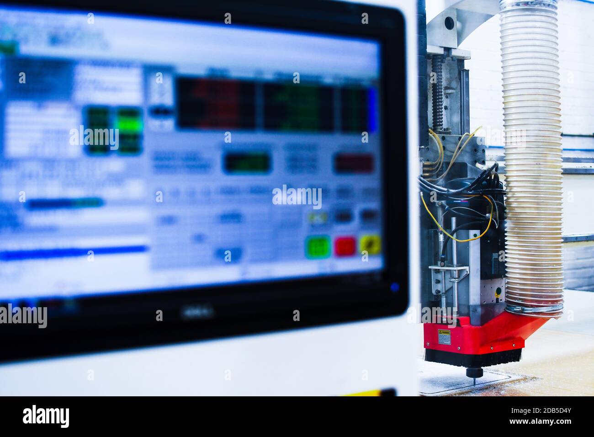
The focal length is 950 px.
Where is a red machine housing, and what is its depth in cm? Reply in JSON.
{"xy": [480, 340], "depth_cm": 319.1}
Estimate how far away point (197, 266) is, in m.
1.527
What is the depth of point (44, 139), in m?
1.476
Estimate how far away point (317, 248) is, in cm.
157.3
